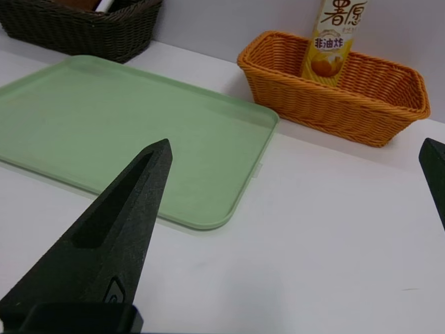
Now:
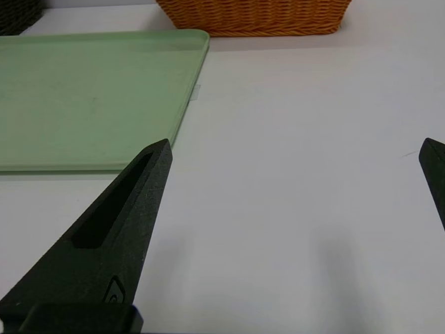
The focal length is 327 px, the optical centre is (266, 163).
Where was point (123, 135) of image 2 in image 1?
[195, 192]
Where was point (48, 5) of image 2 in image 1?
[156, 38]
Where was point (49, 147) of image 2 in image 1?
hidden
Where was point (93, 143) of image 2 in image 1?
[171, 192]
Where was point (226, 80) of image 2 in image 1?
[283, 166]
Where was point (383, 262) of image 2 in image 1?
out of view
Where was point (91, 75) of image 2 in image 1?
[179, 124]
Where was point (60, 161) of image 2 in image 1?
hidden
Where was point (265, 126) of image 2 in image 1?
[305, 222]
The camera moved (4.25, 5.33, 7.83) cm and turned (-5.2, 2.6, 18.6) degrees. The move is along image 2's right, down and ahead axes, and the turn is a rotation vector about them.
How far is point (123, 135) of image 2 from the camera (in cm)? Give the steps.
Same point in image 1: (195, 192)
Lens distortion: small
With the camera's turn undone = (195, 192) rotated by (5.2, -2.6, -18.6) degrees = (188, 186)
Parallax in x = 188 - 123 = 65 px
Pixels from centre = 188 - 266 = -78 px
Depth = (focal length · move right - pixels from centre · move ahead) / parallax = (327 · 4.25 - (-78) · 7.83) / 65 = (1389.75 - (-610.74)) / 65 = 2000.49 / 65 = 30.8 cm
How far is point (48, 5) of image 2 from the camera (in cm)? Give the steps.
Same point in image 1: (156, 38)
Lens distortion: small
With the camera's turn undone = (156, 38) rotated by (5.2, -2.6, -18.6) degrees = (94, 48)
Parallax in x = 94 - 48 = 46 px
Pixels from centre = 94 - 266 = -172 px
Depth = (focal length · move right - pixels from centre · move ahead) / parallax = (327 · 4.25 - (-172) · 7.83) / 46 = (1389.75 - (-1346.76)) / 46 = 2736.51 / 46 = 59.5 cm
